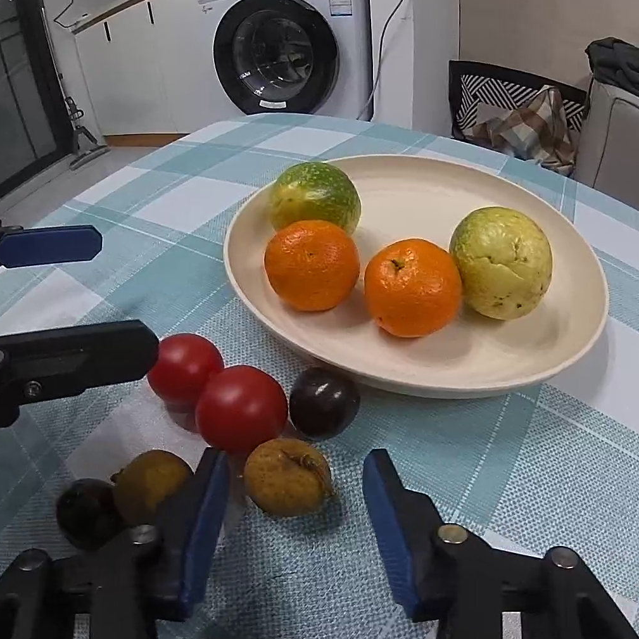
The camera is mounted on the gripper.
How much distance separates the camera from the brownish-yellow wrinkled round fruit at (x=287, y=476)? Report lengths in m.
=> 0.11 meters
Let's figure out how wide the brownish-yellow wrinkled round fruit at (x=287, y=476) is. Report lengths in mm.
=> 26 millimeters
